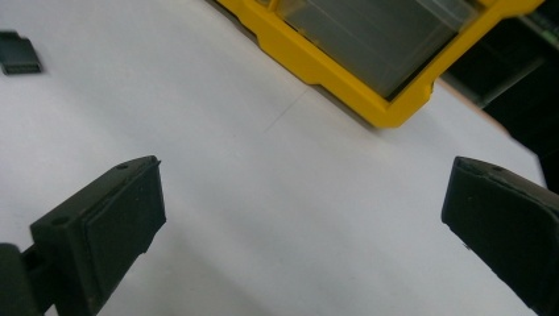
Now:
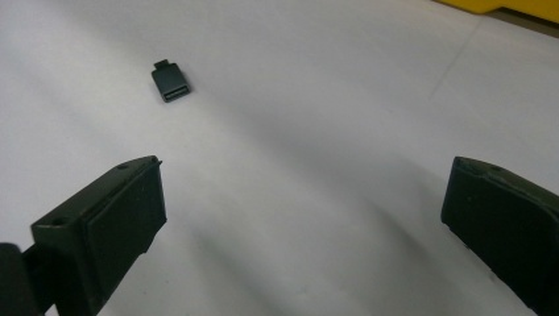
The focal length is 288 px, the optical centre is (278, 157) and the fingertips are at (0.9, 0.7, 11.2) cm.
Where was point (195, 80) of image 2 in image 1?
[50, 63]
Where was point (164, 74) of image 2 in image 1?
[10, 45]
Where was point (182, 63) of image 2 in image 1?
[37, 42]
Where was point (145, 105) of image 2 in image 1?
out of view
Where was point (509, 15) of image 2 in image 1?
[324, 91]
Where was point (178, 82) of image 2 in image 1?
[28, 58]
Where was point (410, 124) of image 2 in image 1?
[247, 148]
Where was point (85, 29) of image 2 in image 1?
out of view
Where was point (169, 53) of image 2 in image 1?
[24, 27]
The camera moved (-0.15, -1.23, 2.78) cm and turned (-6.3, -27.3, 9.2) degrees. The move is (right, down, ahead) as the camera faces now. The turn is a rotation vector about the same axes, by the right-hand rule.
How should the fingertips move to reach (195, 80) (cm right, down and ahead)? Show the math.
In image 1: (50, 63)
Lens distortion: small, but the point shifts too little to triangulate reliably
Estimated depth ≈ 15.1 cm
Right of the camera = (x − centre x) × depth / focal length = (195 − 278) × 15.1 / 288 = -4.4 cm
Down from the camera = (y − centre y) × depth / focal length = (80 − 157) × 15.1 / 288 = -4.0 cm
From the fingertips = (right, down, depth) − fingertips = (-4.4, -4.0, 15.1) − (0.9, 0.7, 11.2) = (-5.3, -4.7, 3.9) cm
Between the fingers? no
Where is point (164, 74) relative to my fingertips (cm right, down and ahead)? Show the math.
In image 1: (10, 45)
Lens distortion: small
Corrected for the turn = (10, 45) rotated by (6.3, 27.3, -9.2) degrees = (180, 66)
Parallax in x = 180 − 164 = 16 px
Pixels from centre = 180 − 278 = -98 px
Depth = (focal length × move right − pixels from centre × move ahead) / parallax = (288 × (-0.15) − (-98) × 2.78) / 16 = (-43.2 − (-272.44)) / 16 = 229.24 / 16 = 14.3 cm
Right of the camera = (x − centre x) × depth / focal length = (164 − 278) × 14.3 / 288 = -5.7 cm
Down from the camera = (y − centre y) × depth / focal length = (74 − 157) × 14.3 / 288 = -4.1 cm
From the fingertips = (right, down, depth) − fingertips = (-5.7, -4.1, 14.3) − (0.9, 0.7, 11.2) = (-6.6, -4.8, 3.1) cm
Between the fingers? no
